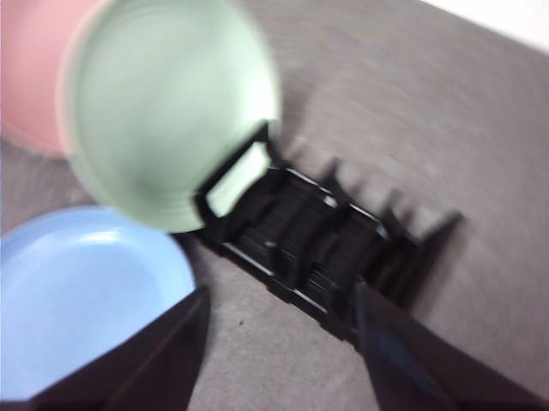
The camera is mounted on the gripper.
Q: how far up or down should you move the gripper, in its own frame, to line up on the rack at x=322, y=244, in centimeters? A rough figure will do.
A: 9 centimeters down.
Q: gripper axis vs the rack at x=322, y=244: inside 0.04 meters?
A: No.
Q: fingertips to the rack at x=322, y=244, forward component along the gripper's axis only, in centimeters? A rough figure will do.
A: 21 centimeters.
